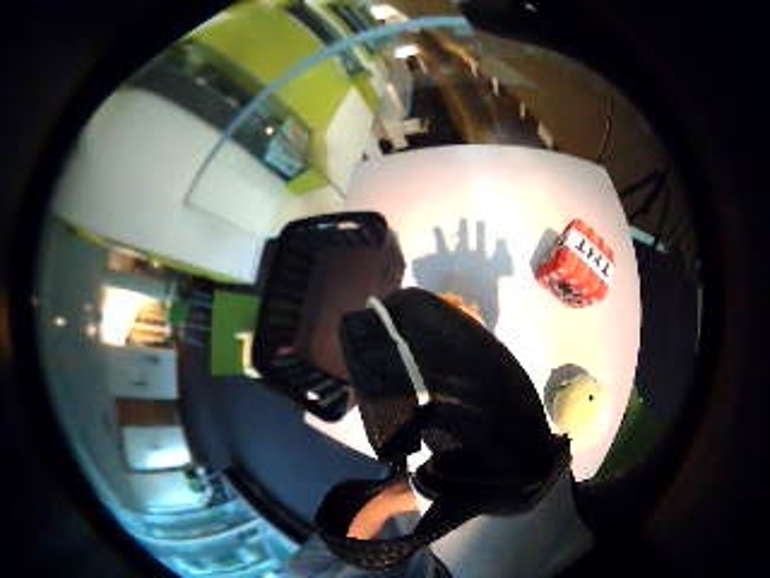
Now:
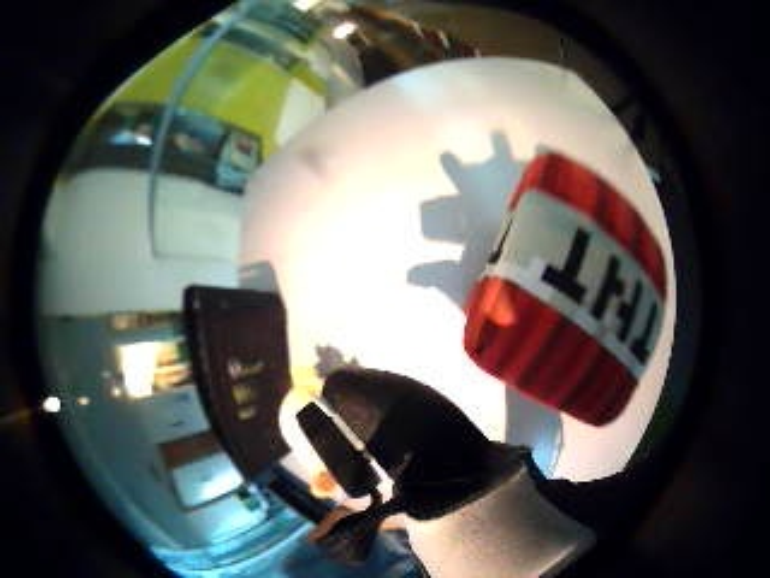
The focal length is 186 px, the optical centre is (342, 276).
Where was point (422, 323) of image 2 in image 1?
[511, 274]
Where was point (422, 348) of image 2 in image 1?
[511, 288]
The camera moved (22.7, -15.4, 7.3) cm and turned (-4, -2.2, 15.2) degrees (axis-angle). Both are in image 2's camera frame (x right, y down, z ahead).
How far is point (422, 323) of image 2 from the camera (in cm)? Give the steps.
Same point in image 1: (511, 274)
Lens distortion: too large to triangulate
Depth ≈ 17.9 cm
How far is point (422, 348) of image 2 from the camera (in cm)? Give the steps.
Same point in image 1: (511, 288)
Lens distortion: too large to triangulate
Depth ≈ 17.6 cm
